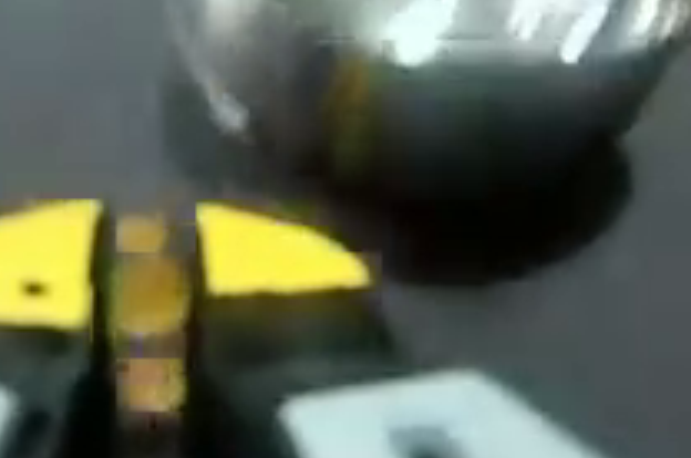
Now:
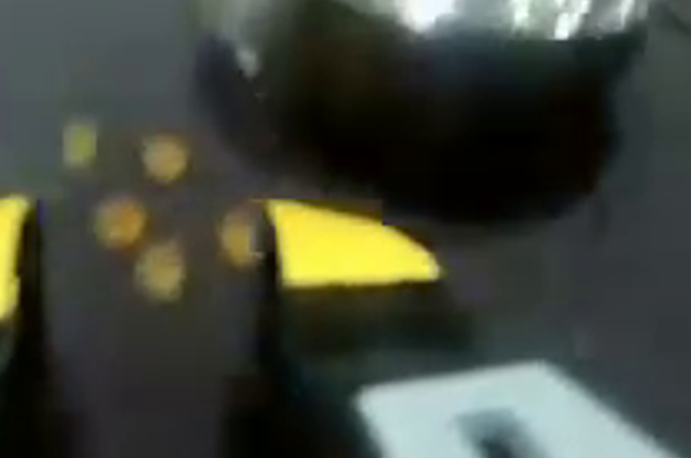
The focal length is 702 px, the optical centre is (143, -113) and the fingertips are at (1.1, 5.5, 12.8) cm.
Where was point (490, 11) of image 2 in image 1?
[494, 28]
